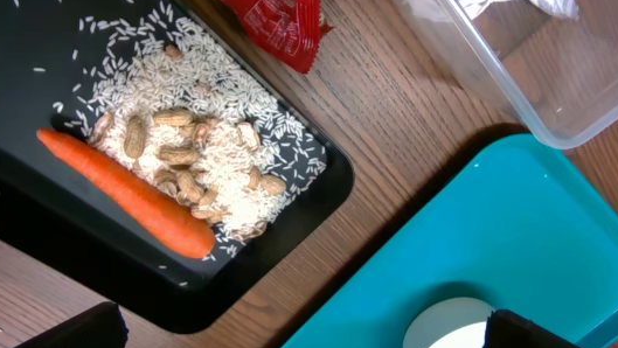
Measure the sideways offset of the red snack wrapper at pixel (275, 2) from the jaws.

Left 0.7 in

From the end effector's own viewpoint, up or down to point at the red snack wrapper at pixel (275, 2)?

Up

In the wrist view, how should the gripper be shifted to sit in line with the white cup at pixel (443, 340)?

Right 4.8 in and down 7.7 in

